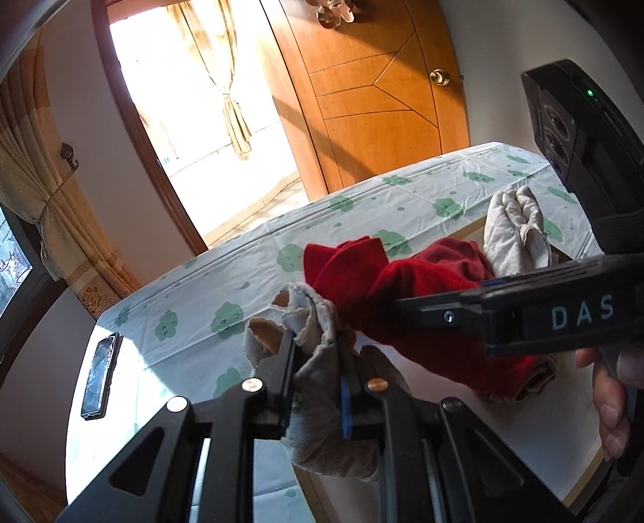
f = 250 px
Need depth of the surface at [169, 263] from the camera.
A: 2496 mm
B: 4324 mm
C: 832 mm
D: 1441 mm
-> C
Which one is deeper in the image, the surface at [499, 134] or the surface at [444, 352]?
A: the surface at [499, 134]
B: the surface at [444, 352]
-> A
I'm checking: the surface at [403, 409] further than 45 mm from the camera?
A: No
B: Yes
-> B
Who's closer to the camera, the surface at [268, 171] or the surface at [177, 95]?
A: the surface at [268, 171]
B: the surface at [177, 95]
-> B
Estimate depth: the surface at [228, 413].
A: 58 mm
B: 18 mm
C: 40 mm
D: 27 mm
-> A
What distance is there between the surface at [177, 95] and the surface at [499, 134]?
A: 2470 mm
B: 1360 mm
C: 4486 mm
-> A
